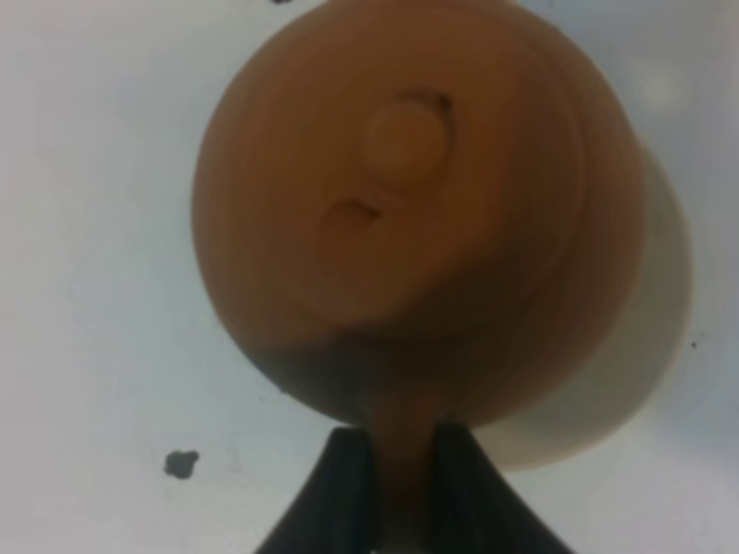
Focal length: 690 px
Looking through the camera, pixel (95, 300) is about 20.9 cm away.
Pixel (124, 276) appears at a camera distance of 20.9 cm.
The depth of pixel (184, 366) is 20.7 cm.
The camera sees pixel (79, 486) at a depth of 20.9 cm.
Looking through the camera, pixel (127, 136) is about 20.9 cm away.
